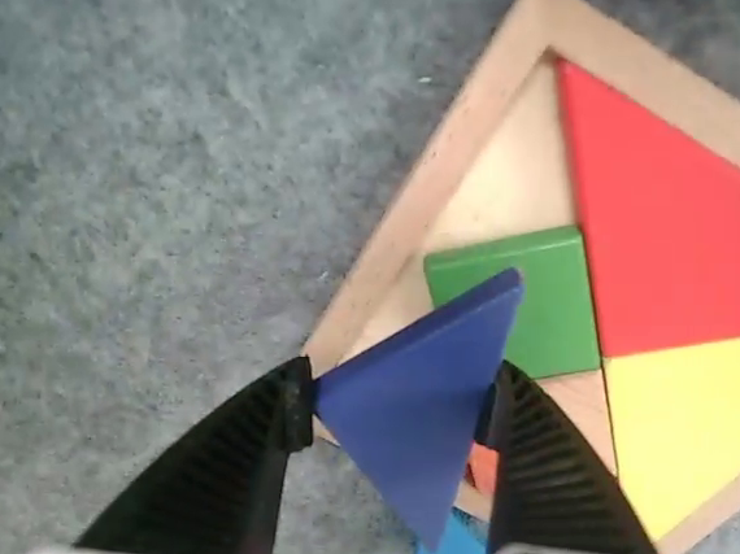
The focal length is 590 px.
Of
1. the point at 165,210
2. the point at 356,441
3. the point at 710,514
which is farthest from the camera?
the point at 710,514

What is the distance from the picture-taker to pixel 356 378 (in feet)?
0.38

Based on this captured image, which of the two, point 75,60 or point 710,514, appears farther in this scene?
point 710,514

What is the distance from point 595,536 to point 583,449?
17mm

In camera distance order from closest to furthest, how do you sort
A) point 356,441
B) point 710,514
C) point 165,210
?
point 356,441 → point 165,210 → point 710,514

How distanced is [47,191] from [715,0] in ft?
0.50

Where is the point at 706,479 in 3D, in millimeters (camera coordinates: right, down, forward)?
(91, 55, 163)

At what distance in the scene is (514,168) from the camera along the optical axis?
0.13 meters

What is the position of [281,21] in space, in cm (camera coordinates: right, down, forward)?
(-1.8, -5.3, 12.2)

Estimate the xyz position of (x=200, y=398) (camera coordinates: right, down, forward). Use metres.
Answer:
(-0.049, 0.035, 0.170)

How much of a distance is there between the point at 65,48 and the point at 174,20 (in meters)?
0.03

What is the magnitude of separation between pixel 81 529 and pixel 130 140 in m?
0.14

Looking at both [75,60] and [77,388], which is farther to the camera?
[77,388]

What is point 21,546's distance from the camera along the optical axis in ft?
0.67

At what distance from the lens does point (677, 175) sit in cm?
12.6

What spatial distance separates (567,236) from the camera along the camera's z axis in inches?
5.16

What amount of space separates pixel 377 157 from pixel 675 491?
4.87 inches

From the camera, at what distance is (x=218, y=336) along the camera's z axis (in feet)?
0.53

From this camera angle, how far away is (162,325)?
0.16m

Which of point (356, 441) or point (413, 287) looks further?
point (413, 287)

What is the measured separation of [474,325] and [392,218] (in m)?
0.03

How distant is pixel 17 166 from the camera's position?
0.458 feet

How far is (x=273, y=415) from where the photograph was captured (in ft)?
0.34
